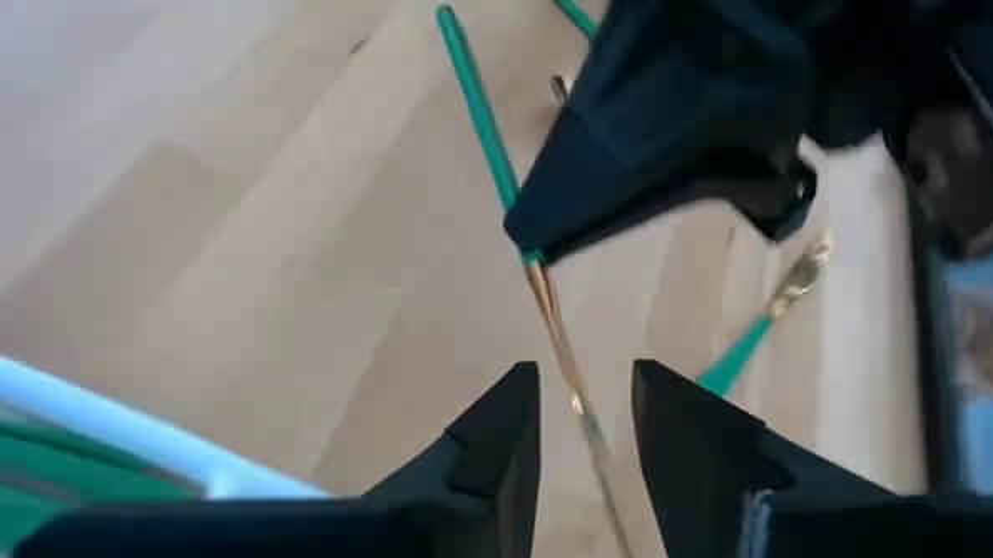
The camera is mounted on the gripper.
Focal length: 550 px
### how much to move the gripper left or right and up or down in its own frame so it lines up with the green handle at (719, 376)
10.7 cm to the right, 11.1 cm down

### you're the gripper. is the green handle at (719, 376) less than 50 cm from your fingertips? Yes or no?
yes

